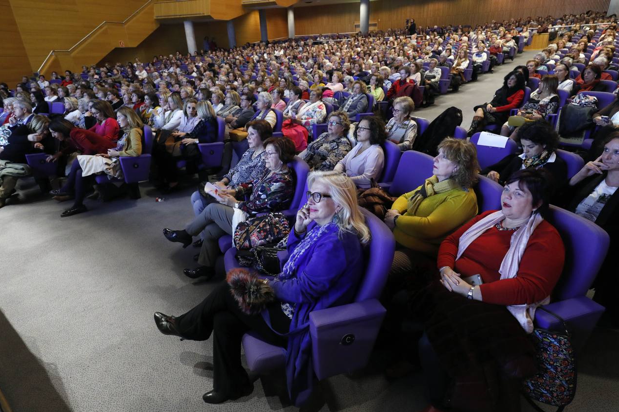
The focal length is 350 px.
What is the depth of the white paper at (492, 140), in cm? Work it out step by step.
Edges: (478, 137), (506, 144)
Actual span ≈ 20.4 cm
Apparent span = sqrt((506 - 478)^2 + (144 - 137)^2) = 29 px
Distance from the camera = focal length * actual span / apparent span = 350 * 20.4 / 29 = 246.2 cm
